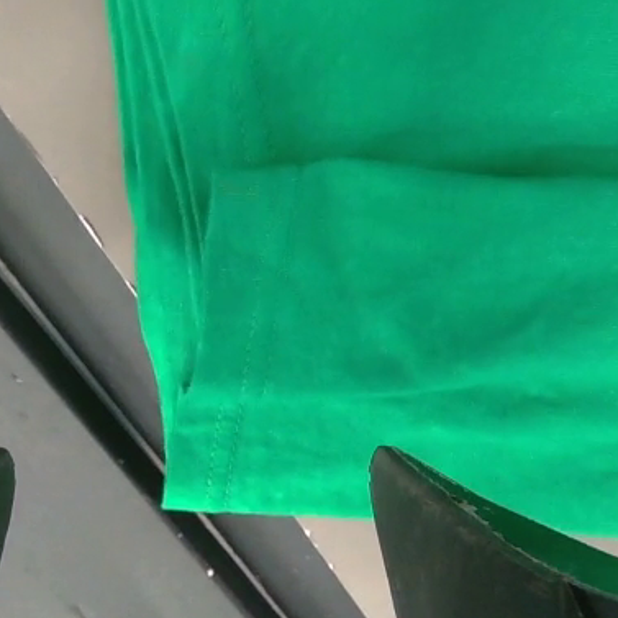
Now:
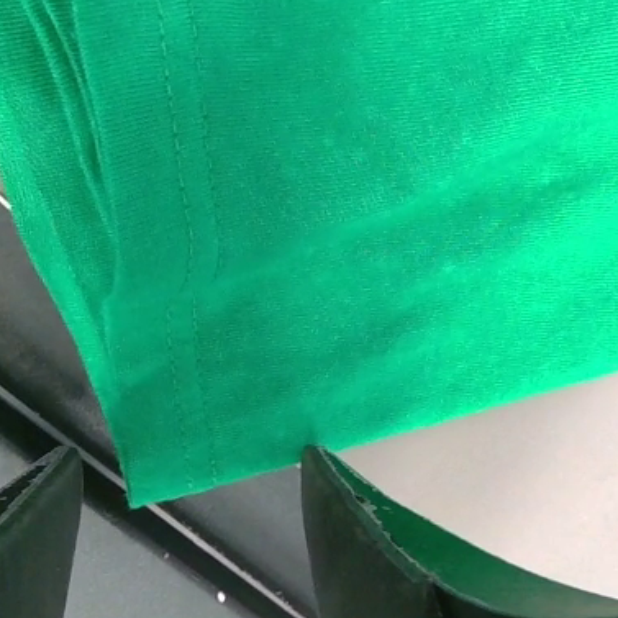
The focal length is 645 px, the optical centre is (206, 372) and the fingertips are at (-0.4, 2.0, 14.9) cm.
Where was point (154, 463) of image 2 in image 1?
[184, 488]
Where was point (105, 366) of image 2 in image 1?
[172, 415]
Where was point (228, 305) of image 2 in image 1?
[267, 407]
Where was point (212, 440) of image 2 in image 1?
[228, 486]
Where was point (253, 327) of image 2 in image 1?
[281, 424]
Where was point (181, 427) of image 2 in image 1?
[209, 472]
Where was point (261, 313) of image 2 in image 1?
[288, 419]
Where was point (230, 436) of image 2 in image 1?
[242, 487]
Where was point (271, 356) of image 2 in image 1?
[288, 446]
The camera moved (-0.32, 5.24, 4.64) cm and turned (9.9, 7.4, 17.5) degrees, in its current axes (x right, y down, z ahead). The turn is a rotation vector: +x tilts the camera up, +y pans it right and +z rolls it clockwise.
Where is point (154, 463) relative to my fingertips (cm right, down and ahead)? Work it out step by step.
Match in image 1: (184, 488)
Lens distortion: small
With the camera's turn undone = (184, 488) rotated by (-9.9, -7.4, -17.5) degrees = (154, 622)
Disparity in y = 622 − 463 = 159 px
Pixels from centre = 622 − 372 = 250 px
Depth = (focal length × move down − pixels from centre × move ahead) ÷ disparity = (645 × 5.24 − 250 × 4.64) ÷ 159 = (3379.8 − 1160) ÷ 159 = 2219.8 ÷ 159 = 14.0 cm
Right of the camera = (x − centre x) × depth ÷ focal length = (154 − 206) × 14.0 ÷ 645 = -1.1 cm
Down from the camera = (y − centre y) × depth ÷ focal length = (463 − 372) × 14.0 ÷ 645 = 2.0 cm
From the fingertips = (right, down, depth) − fingertips = (-1.1, 2.0, 14.0) − (-0.4, 2.0, 14.9) = (-0.7, 0.0, -0.9) cm
If I closed now, would that point be between the fingertips? yes
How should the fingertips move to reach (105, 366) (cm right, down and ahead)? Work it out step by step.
Match in image 1: (172, 415)
Lens distortion: small
With the camera's turn undone = (172, 415) rotated by (-9.9, -7.4, -17.5) degrees = (119, 551)
Disparity in y = 551 − 366 = 185 px
Pixels from centre = 551 − 372 = 179 px
Depth = (focal length × move down − pixels from centre × move ahead) ÷ disparity = (645 × 5.24 − 179 × 4.64) ÷ 185 = (3379.8 − 830.56) ÷ 185 = 2549.24 ÷ 185 = 13.8 cm
Right of the camera = (x − centre x) × depth ÷ focal length = (105 − 206) × 13.8 ÷ 645 = -2.2 cm
Down from the camera = (y − centre y) × depth ÷ focal length = (366 − 372) × 13.8 ÷ 645 = -0.1 cm
From the fingertips = (right, down, depth) − fingertips = (-2.2, -0.1, 13.8) − (-0.4, 2.0, 14.9) = (-1.8, -2.1, -1.1) cm
If I closed now, would that point be between the fingertips? no
